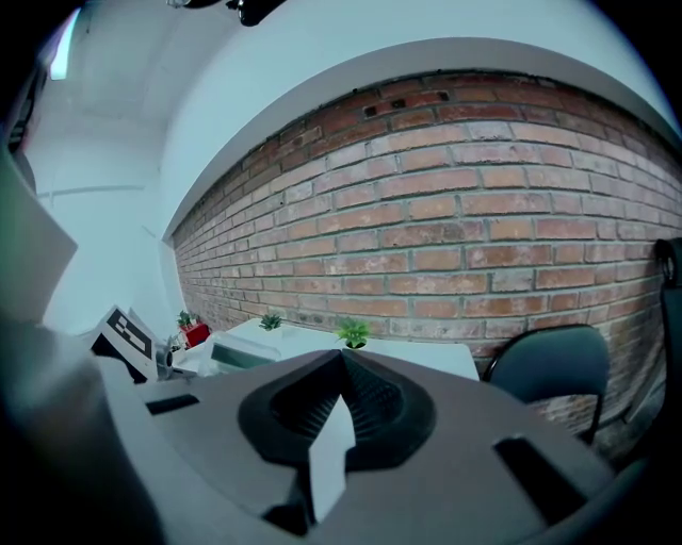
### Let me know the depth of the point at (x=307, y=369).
3.0 inches

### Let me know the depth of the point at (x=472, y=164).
9.9 inches

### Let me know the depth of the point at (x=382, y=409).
2.5 inches

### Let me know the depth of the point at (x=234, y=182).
23.5 inches

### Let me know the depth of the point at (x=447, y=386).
2.1 inches

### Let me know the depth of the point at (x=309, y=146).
16.1 inches

